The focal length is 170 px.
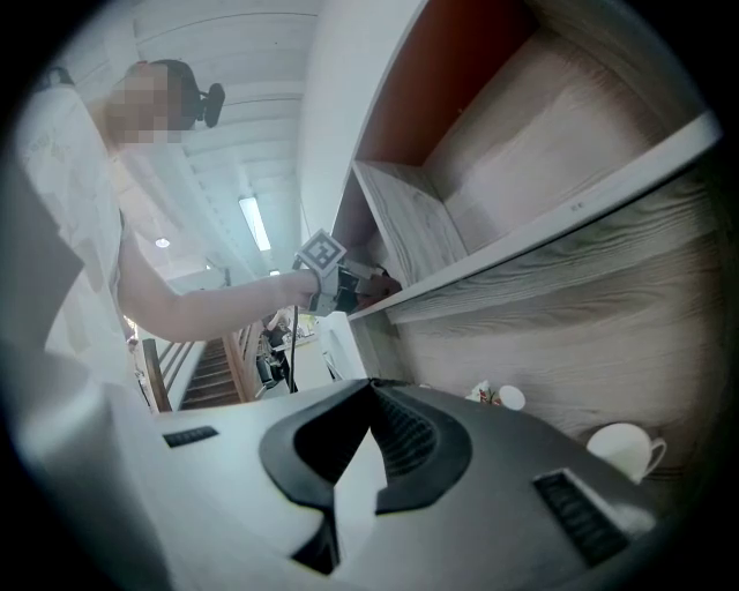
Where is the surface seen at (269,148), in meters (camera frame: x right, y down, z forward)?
(-1.030, -1.480, 1.338)

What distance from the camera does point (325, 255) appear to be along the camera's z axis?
0.299 metres

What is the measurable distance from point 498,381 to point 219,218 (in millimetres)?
3058

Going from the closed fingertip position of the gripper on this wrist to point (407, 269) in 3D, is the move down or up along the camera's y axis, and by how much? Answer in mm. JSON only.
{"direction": "up", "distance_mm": 79}

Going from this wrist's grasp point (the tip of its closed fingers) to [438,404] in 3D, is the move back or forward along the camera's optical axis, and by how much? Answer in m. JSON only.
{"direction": "back", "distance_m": 0.034}

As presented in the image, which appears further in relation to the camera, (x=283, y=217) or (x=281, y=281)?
(x=283, y=217)

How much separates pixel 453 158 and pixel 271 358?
8.629 feet

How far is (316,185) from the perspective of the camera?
101.7cm

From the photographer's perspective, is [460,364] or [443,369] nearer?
[460,364]

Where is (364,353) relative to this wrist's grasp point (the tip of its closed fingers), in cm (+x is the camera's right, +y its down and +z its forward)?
(-0.7, 11.9, 35.7)

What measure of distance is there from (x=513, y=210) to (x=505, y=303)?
12.3 cm

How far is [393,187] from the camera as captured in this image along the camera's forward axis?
0.753ft

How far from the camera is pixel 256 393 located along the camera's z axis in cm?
210.9

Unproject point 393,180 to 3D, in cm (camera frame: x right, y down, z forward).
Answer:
(3.5, -16.7, 23.4)

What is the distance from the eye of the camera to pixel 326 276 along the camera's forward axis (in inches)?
11.75

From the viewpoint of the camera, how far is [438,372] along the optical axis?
376 mm

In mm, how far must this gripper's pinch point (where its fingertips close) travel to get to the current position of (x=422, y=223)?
208

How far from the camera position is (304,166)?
4.157 feet

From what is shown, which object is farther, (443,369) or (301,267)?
(443,369)

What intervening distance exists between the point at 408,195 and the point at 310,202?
135.8 centimetres

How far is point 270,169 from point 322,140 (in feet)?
4.479

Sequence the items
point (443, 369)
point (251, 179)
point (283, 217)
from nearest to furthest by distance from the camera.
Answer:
point (443, 369) → point (251, 179) → point (283, 217)

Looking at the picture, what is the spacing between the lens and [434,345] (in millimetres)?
370

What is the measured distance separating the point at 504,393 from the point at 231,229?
321.3cm

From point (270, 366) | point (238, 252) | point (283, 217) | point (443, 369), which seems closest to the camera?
point (443, 369)

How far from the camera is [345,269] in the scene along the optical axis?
0.324 metres

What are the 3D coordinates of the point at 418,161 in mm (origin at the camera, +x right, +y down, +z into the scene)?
(86, -228, 255)
